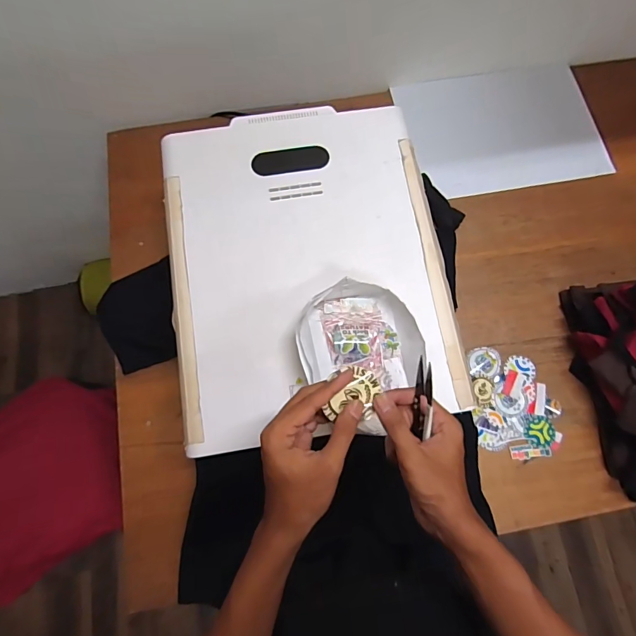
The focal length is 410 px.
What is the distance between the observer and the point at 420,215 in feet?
2.05

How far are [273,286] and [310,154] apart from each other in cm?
22.4

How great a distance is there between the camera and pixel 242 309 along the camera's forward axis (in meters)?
0.59

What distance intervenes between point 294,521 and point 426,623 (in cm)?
16.3

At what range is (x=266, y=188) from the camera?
24.95 inches

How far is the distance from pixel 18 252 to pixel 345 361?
1610 mm

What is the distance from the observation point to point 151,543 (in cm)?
64.3

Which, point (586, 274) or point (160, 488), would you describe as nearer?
point (160, 488)

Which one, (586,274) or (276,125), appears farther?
(586,274)

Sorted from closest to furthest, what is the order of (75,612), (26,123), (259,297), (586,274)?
(259,297) → (586,274) → (75,612) → (26,123)

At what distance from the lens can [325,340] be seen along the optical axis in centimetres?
56.9

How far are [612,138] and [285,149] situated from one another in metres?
0.72

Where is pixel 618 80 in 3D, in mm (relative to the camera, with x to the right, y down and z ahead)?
(660, -522, 885)

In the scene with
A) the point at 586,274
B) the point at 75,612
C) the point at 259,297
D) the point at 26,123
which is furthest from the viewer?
the point at 26,123

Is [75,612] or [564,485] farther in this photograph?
[75,612]

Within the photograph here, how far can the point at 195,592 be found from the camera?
2.040ft

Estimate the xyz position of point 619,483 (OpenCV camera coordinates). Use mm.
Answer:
(500, 275, 670)

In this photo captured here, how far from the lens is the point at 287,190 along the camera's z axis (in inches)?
25.02

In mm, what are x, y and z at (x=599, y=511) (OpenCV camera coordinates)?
(478, 327, 685)

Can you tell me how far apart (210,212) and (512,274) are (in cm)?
57.3

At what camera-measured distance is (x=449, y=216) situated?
0.77m

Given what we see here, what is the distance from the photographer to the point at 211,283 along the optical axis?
59.8 centimetres

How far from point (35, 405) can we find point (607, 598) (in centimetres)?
178.0
